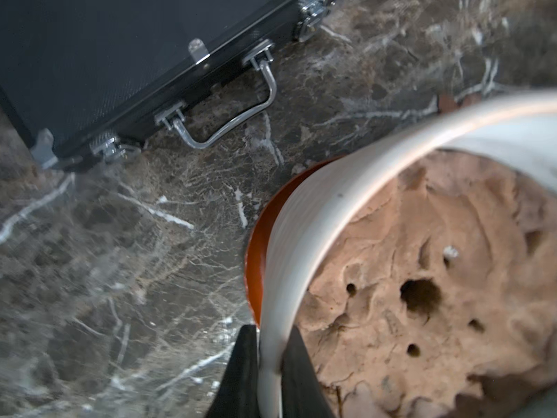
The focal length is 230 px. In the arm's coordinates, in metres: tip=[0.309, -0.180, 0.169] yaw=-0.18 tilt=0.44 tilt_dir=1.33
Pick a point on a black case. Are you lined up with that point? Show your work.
Black case: at (84, 67)
Going straight down, the gripper lands at: (269, 335)
Offset right in the picture ≈ -0.139 m
Offset up in the picture ≈ 0.144 m
Picture right, in the arm's axes = (cos(yaw), sin(yaw)) = (cos(-0.18), sin(-0.18)) = (0.984, -0.179)
Picture up, in the arm's axes = (-sin(yaw), cos(yaw)) = (0.179, 0.984)
Move = offset right · picture right + offset up · picture up = -0.139 · (0.984, -0.179) + 0.144 · (0.179, 0.984) = (-0.111, 0.167) m
Goal = tip + move = (0.309, -0.180) + (-0.111, 0.167) = (0.198, -0.013) m
Distance to move = √((-0.111)² + 0.167²) = 0.201 m
Lined up (within 0.02 m)? 0.201 ≥ 0.02, so no
